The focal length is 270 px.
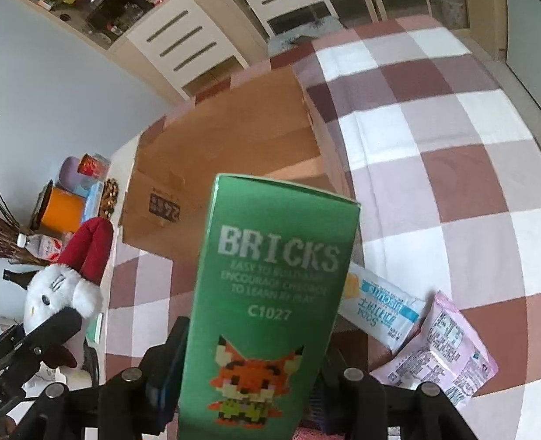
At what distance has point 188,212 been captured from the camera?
386 millimetres

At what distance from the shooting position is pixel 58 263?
0.14 meters

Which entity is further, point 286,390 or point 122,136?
point 122,136

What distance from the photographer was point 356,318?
0.27 m

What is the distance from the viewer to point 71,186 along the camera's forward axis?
71.0cm

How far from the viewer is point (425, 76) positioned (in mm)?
352

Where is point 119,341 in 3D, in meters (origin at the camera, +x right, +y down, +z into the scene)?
(-0.311, 0.248, 0.451)

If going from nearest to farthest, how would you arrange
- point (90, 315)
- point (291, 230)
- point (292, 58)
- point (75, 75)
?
point (291, 230) < point (90, 315) < point (292, 58) < point (75, 75)

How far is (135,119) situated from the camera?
1117 millimetres

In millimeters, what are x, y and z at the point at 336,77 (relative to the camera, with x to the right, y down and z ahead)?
(126, -263, 435)

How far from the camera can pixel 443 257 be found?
0.26 metres

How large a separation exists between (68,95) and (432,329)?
4.245ft

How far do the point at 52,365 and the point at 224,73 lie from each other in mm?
1368

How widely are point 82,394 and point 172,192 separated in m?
0.34

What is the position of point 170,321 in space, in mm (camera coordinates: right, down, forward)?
(-167, 169, 408)

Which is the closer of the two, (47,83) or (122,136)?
(47,83)

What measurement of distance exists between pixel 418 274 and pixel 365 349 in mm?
105

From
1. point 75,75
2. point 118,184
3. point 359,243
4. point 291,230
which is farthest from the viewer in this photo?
point 75,75

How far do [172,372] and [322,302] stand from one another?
0.170 feet

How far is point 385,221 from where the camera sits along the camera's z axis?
312 millimetres

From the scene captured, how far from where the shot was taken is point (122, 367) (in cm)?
42.3

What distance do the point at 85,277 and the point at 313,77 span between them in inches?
19.22

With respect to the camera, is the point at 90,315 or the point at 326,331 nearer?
the point at 326,331
